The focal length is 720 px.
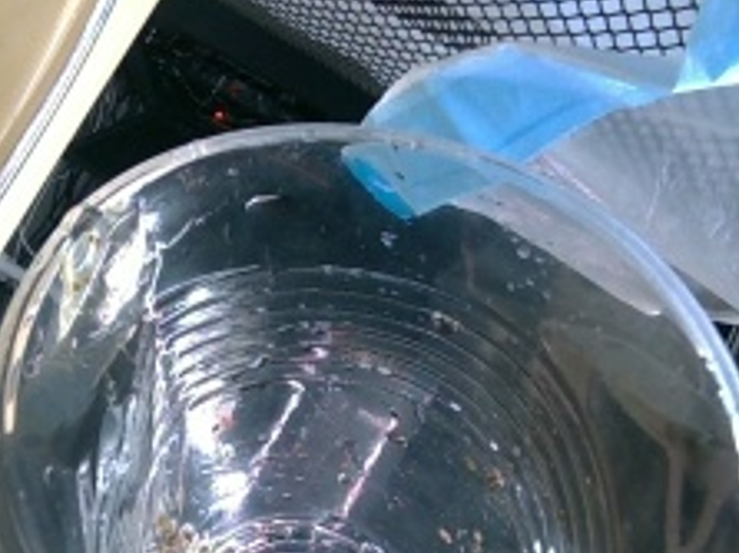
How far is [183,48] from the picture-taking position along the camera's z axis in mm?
1871

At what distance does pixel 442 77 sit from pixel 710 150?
0.051 metres

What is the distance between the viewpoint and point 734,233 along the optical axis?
0.491 ft

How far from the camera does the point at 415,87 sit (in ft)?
0.432

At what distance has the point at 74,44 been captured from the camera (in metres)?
0.112

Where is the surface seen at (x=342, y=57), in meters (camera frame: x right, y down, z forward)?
(-0.007, -0.056, 0.191)

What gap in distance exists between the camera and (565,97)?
0.417ft

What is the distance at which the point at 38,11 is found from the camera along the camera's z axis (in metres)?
0.108

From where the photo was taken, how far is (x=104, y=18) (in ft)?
0.379

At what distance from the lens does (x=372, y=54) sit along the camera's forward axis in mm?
178

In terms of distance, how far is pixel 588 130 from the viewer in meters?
0.147

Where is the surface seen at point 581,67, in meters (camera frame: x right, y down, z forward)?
(0.031, -0.031, 0.115)

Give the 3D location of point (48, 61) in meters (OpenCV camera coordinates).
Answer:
(-0.051, -0.034, 0.110)
